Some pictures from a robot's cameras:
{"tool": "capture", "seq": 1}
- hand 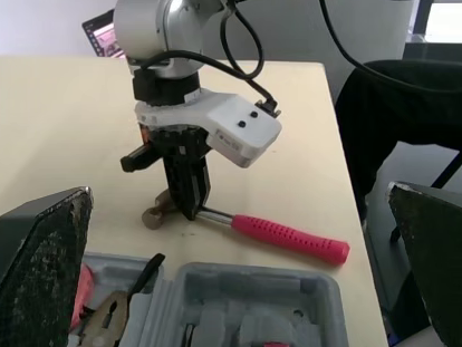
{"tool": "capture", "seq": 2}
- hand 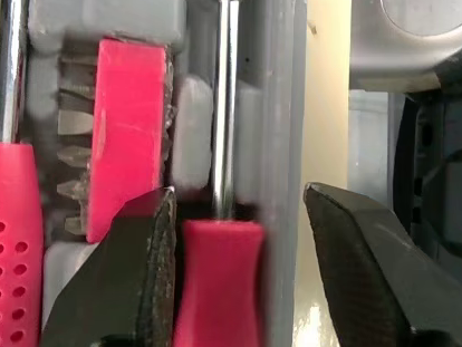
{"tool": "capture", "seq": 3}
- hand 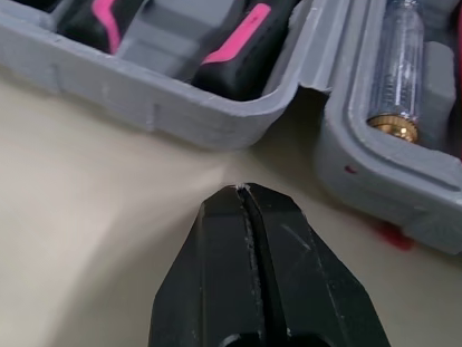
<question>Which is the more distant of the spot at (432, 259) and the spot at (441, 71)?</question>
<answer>the spot at (441, 71)</answer>
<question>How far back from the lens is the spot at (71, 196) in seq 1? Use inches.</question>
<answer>about 3.5 in</answer>
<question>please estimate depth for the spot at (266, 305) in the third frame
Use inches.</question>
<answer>about 2.5 in</answer>
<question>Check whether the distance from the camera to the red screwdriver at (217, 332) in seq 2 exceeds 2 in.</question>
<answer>yep</answer>
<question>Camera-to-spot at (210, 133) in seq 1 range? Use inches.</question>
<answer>about 12.5 in</answer>
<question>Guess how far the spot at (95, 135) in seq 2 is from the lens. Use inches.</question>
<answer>about 3.9 in</answer>
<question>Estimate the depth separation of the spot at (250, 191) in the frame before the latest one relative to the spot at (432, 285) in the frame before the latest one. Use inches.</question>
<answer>about 1.9 in</answer>
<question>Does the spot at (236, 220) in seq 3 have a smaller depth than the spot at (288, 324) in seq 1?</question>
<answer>yep</answer>
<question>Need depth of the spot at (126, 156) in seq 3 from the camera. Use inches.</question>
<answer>about 4.0 in</answer>
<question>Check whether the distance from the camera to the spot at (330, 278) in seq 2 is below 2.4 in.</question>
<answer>nope</answer>
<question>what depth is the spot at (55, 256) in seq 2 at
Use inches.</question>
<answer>about 3.9 in</answer>
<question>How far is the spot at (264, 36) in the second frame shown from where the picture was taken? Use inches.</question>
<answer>about 4.6 in</answer>
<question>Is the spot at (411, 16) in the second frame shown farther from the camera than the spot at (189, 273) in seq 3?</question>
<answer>yep</answer>
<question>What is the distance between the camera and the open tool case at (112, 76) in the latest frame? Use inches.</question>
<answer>about 3.7 in</answer>
